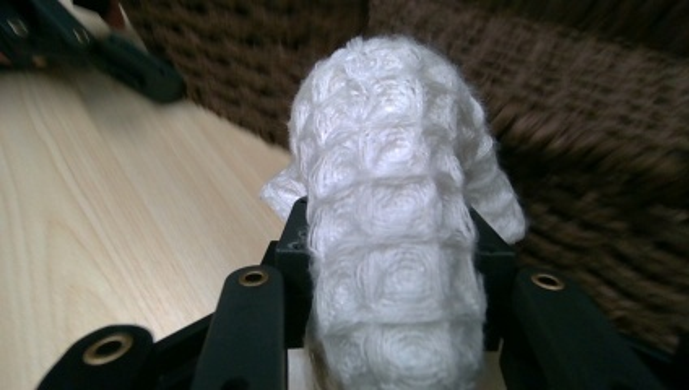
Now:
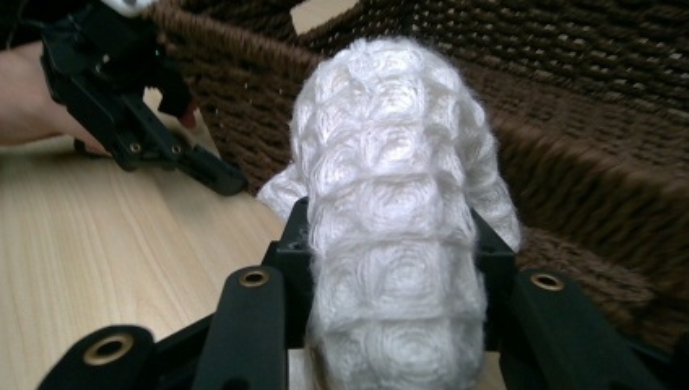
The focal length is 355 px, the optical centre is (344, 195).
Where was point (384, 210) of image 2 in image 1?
moved
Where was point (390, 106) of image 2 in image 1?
moved
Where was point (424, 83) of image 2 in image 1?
moved
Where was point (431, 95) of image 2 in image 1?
moved
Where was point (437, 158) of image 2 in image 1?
moved
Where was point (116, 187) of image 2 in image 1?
[29, 102]
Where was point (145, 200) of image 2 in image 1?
[65, 115]
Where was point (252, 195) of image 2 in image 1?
[195, 103]
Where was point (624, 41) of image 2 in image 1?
out of view
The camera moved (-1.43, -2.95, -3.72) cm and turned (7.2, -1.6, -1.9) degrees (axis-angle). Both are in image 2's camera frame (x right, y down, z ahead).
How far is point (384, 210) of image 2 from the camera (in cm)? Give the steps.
Same point in image 1: it moved, so can't triangulate
Depth ≈ 6.4 cm
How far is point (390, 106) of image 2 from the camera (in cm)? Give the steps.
Same point in image 1: it moved, so can't triangulate
Depth ≈ 7.0 cm
